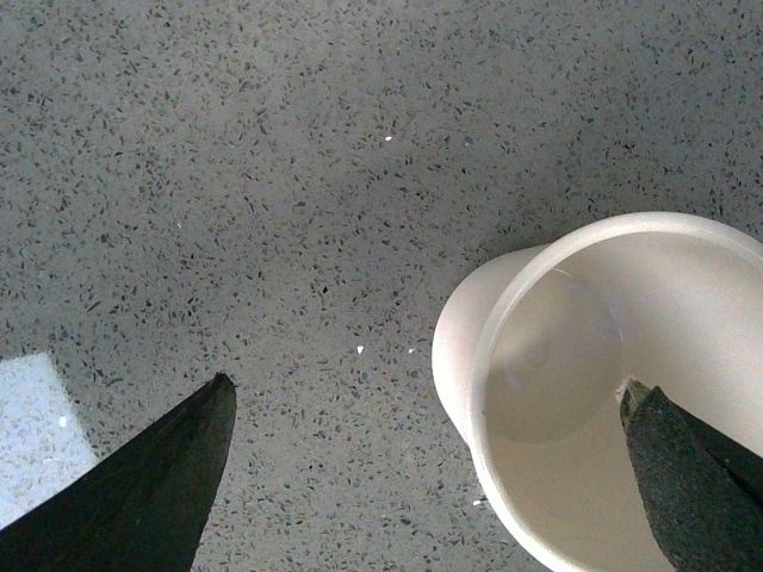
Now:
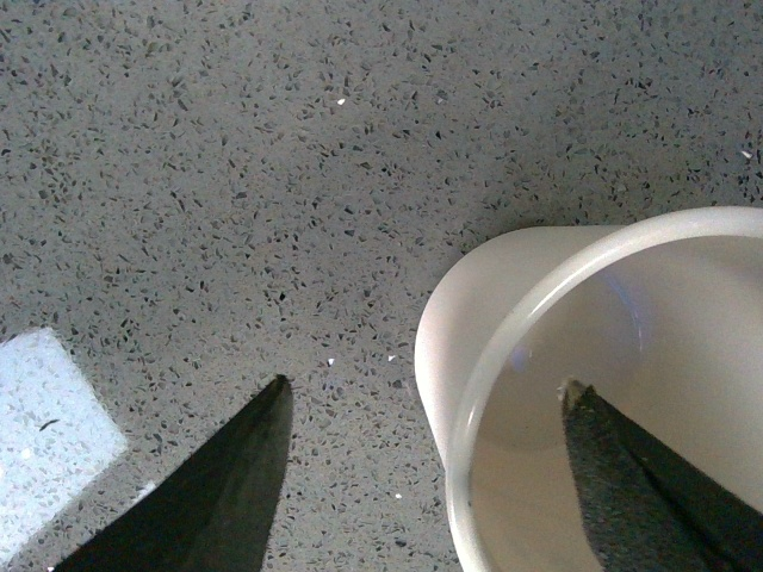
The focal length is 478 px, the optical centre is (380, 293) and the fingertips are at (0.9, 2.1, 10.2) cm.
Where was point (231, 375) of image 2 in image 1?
[274, 354]
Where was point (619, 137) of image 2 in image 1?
[608, 185]
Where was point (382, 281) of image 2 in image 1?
[408, 285]
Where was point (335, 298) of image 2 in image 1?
[369, 295]
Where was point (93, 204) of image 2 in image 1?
[181, 200]
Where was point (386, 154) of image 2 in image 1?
[421, 182]
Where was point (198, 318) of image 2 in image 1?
[253, 302]
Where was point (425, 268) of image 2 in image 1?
[445, 277]
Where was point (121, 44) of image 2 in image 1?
[221, 80]
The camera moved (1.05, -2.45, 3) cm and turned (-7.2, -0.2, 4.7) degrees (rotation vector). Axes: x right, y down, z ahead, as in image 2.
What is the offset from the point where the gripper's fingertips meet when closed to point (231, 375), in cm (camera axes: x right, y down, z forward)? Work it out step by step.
In image 1: (274, 354)
Lens distortion: small
Without the rotation = (274, 354) rotated by (7.2, 0.2, -4.7) degrees = (280, 302)
Shift in y = 302 - 375 = -73 px
Pixels from centre = 302 - 293 = 9 px
Depth = (focal length · move down - pixels from centre · move ahead) / shift = (478 · (-2.45) - 9 · 3) / (-73) = (-1171.1 - 27) / (-73) = -1198.1 / (-73) = 16.4 cm
Right of the camera = (x - centre x) · depth / focal length = (231 - 380) · 16.4 / 478 = -5.1 cm
Down from the camera = (y - centre y) · depth / focal length = (375 - 293) · 16.4 / 478 = 2.8 cm
Offset = (right, down, depth) - fingertips = (-5.1, 2.8, 16.4) - (0.9, 2.1, 10.2) = (-6.0, 0.7, 6.2) cm
Would closing now pinch that exact spot? no
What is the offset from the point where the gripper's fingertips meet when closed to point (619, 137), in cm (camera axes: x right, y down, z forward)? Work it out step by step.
In image 1: (608, 185)
Lens distortion: small
Without the rotation = (608, 185) rotated by (7.2, 0.2, -4.7) degrees = (607, 100)
Shift in y = 100 - 137 = -37 px
Pixels from centre = 100 - 293 = -193 px
Depth = (focal length · move down - pixels from centre · move ahead) / shift = (478 · (-2.45) - (-193) · 3) / (-37) = (-1171.1 - (-579)) / (-37) = -592.1 / (-37) = 16.0 cm
Right of the camera = (x - centre x) · depth / focal length = (619 - 380) · 16.0 / 478 = 8.0 cm
Down from the camera = (y - centre y) · depth / focal length = (137 - 293) · 16.0 / 478 = -5.2 cm
Offset = (right, down, depth) - fingertips = (8.0, -5.2, 16.0) - (0.9, 2.1, 10.2) = (7.1, -7.3, 5.8) cm
Would closing now pinch that exact spot? no
